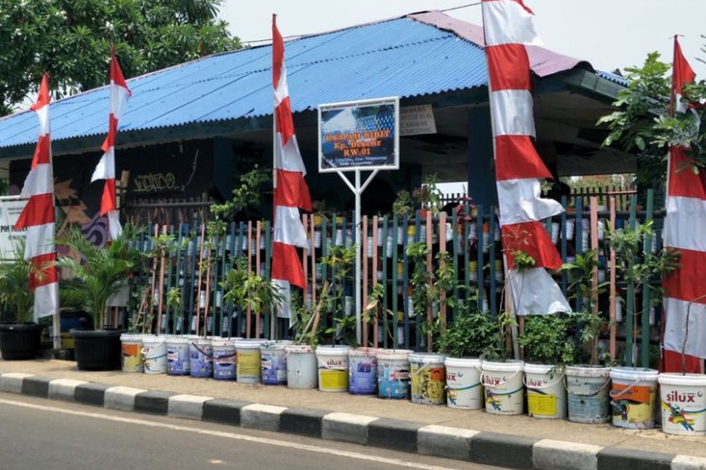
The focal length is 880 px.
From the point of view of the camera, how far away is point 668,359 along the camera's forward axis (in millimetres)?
7180

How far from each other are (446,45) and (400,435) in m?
5.76

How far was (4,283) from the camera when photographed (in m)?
11.6

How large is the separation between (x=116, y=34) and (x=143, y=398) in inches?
651

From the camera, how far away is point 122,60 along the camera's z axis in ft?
74.8

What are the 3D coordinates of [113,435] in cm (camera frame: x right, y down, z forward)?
(-197, 166, 725)

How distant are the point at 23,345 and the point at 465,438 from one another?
7.06 metres

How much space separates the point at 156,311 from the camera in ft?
36.2

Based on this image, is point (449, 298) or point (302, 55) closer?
point (449, 298)

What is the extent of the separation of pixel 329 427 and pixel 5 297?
6.32m

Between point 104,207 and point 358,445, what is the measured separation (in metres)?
5.27

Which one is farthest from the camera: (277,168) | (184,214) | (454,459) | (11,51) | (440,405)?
(11,51)

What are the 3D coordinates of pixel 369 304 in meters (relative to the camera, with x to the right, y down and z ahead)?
(0.17, 0.70, 8.87)

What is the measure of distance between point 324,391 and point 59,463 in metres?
3.12

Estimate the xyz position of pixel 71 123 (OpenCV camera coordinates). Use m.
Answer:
(-4.40, -1.75, 13.72)

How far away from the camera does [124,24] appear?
23345 millimetres

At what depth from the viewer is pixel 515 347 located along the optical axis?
7.82 meters

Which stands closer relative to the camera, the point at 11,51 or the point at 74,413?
the point at 74,413

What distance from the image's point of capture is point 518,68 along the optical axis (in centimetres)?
762

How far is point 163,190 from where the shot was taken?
13.1m

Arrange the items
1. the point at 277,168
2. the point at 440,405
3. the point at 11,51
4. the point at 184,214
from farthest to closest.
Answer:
the point at 11,51 > the point at 184,214 > the point at 277,168 > the point at 440,405

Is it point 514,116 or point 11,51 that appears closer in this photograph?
point 514,116

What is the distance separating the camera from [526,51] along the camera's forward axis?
771 cm
